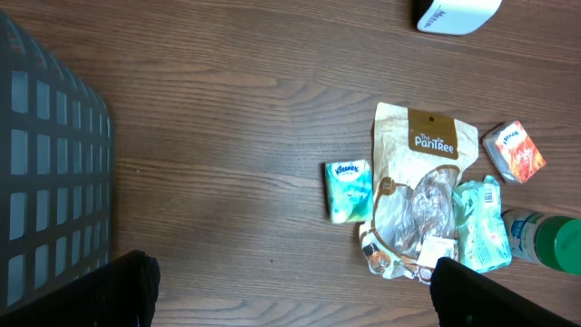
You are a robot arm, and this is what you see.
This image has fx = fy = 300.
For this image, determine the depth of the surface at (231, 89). 0.373 m
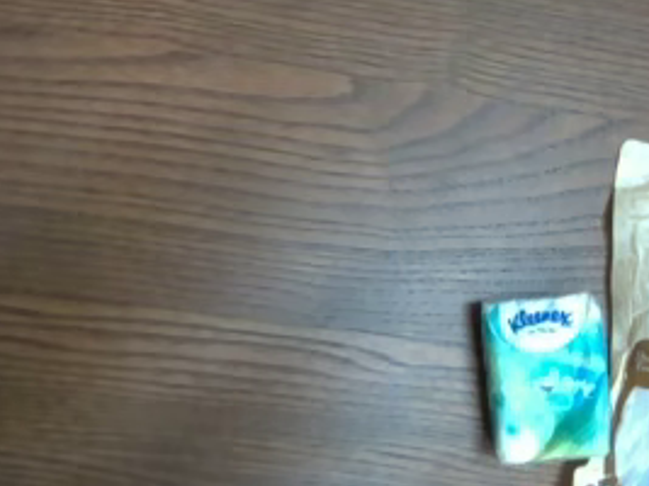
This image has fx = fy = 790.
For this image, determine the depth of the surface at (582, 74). 0.397 m
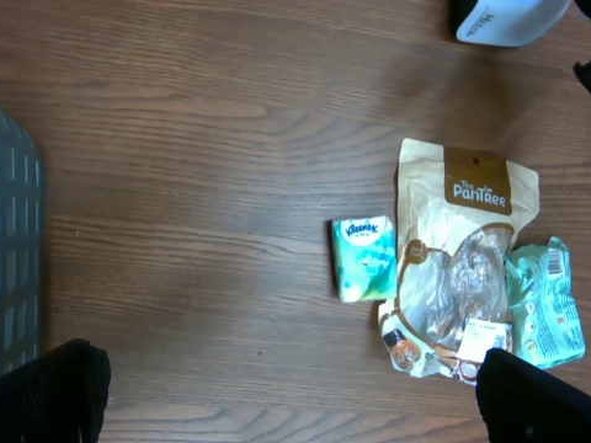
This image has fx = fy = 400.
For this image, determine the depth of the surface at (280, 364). 0.377 m
